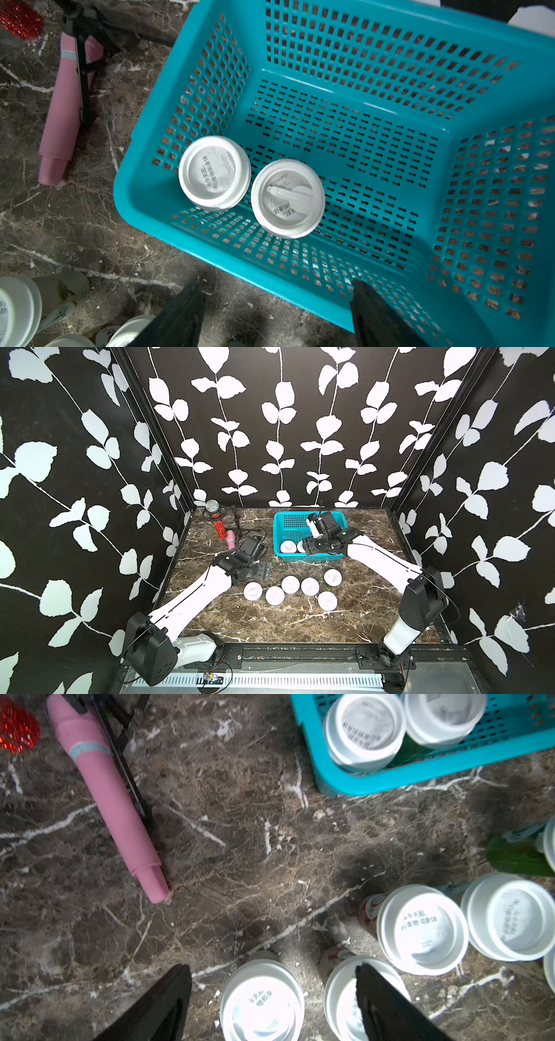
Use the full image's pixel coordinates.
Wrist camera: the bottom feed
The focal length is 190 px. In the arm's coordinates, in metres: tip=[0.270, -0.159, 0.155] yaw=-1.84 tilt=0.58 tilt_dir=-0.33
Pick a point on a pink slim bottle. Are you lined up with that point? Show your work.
Pink slim bottle: at (114, 799)
Spot straight below the gripper: (268, 920)
Error right in the picture: about -0.167 m
Error up in the picture: about 0.126 m
Picture right, in the arm's axes = (cos(yaw), sin(yaw)) = (cos(-1.84), sin(-1.84)) = (-0.266, -0.964)
Picture up, in the arm's axes = (-sin(yaw), cos(yaw)) = (0.964, -0.266)
Move = error right * picture right + error up * picture up = -0.167 * (-0.266, -0.964) + 0.126 * (0.964, -0.266) = (0.166, 0.127) m
New position = tip + move = (0.270, -0.159) + (0.166, 0.127) = (0.436, -0.032) m
Distance to move = sqrt(0.166^2 + 0.127^2) = 0.209 m
Lined up (within 0.02 m)? 0.209 >= 0.02, so no
